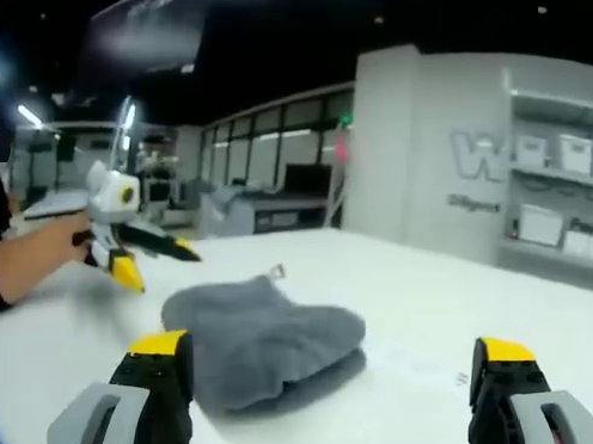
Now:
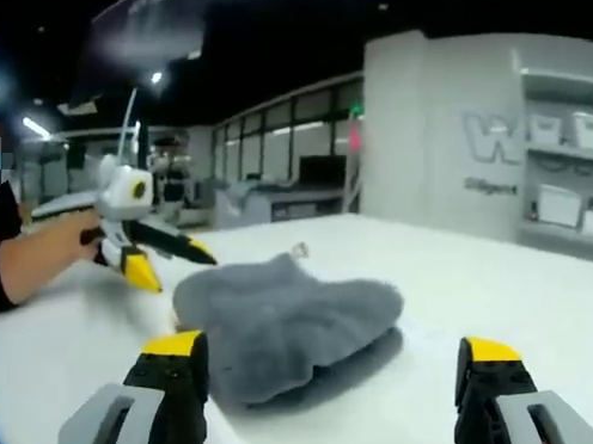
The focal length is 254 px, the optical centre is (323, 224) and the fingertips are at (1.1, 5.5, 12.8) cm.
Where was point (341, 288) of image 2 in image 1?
[311, 311]
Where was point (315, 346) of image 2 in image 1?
[285, 364]
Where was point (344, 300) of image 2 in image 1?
[314, 322]
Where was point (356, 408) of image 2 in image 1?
[322, 418]
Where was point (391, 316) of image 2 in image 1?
[355, 339]
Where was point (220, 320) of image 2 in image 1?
[206, 336]
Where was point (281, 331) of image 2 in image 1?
[258, 349]
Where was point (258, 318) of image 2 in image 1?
[239, 334]
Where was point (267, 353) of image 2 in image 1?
[245, 365]
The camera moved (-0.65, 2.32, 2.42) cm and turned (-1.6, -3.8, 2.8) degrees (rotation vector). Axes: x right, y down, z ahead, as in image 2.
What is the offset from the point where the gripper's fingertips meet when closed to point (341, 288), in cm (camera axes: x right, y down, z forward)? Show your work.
Match in image 1: (311, 311)
Lens distortion: too large to triangulate
Depth ~ 22.2 cm
Right of the camera = (x - centre x) * depth / focal length = (341 - 323) * 22.2 / 254 = 1.6 cm
Down from the camera = (y - centre y) * depth / focal length = (288 - 224) * 22.2 / 254 = 5.6 cm
From the fingertips = (right, down, depth) - fingertips = (1.6, 5.6, 22.2) - (1.1, 5.5, 12.8) = (0.5, 0.1, 9.4) cm
Is that point where the fingertips would close? no
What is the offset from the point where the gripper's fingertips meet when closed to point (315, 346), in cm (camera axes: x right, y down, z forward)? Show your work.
Match in image 1: (285, 364)
Lens distortion: too large to triangulate
Depth ~ 14.9 cm
Right of the camera ~ -0.6 cm
Down from the camera ~ 7.8 cm
From the fingertips = (right, down, depth) - fingertips = (-0.6, 7.8, 14.9) - (1.1, 5.5, 12.8) = (-1.7, 2.3, 2.1) cm
Is that point where the fingertips would close? no
